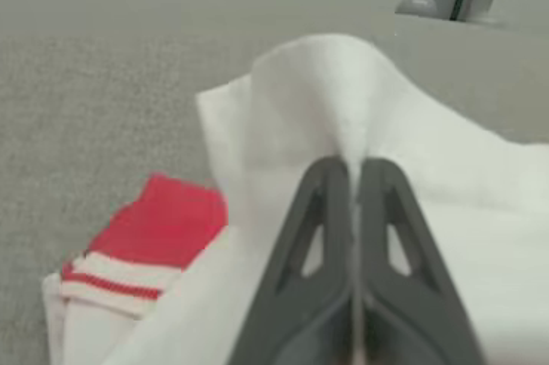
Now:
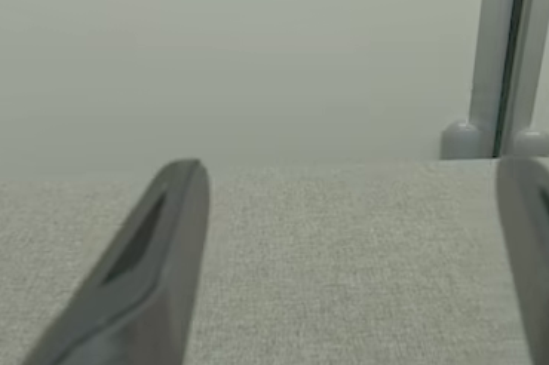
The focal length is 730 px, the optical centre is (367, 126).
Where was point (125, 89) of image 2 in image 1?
out of view
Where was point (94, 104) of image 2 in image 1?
out of view
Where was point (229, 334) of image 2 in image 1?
[170, 132]
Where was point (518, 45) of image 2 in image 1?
out of view
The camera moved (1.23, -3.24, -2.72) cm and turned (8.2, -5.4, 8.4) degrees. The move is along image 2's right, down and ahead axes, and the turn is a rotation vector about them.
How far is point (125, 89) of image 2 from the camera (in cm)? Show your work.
Same point in image 1: out of view, so can't triangulate
Depth ≈ 68.8 cm
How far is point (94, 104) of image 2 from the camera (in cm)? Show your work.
Same point in image 1: out of view, so can't triangulate
Depth ≈ 69.1 cm
